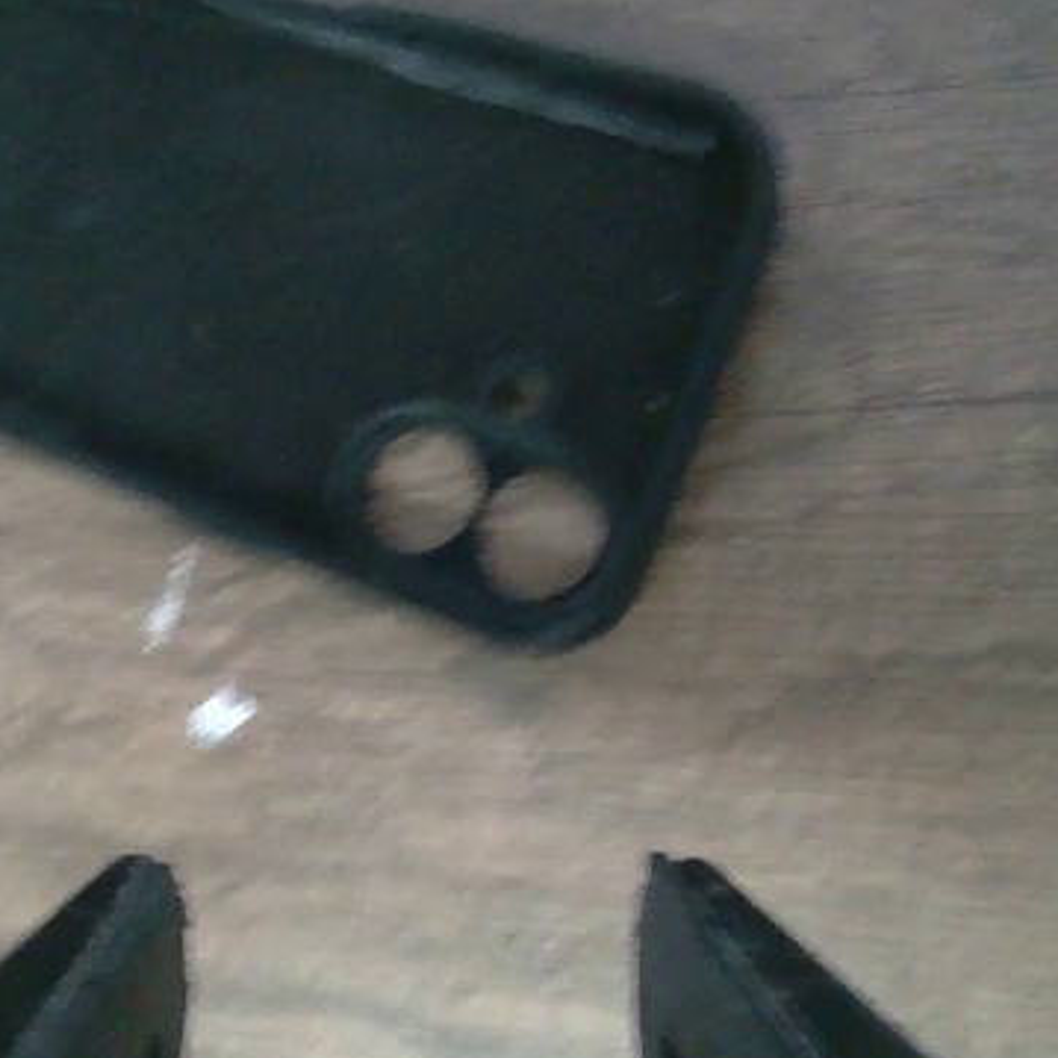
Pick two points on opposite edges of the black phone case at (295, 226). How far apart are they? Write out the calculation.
Physical size ≈ 7.7 cm
Edge pixels: (185, 509), (380, 9)
Size in the image = √((380 − 185)² + (509 − 9)²) = 537 px
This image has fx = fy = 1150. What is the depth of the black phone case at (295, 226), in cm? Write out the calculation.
Depth = focal length × physical size ÷ size in the image = 1150 × 7.7 ÷ 537 = 16.5 cm
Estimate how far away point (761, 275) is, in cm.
14.7
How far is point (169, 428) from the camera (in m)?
0.17
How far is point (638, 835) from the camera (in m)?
0.14
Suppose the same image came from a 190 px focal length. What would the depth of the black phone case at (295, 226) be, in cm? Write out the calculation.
Depth = focal length × physical size ÷ size in the image = 190 × 7.7 ÷ 537 = 2.7 cm
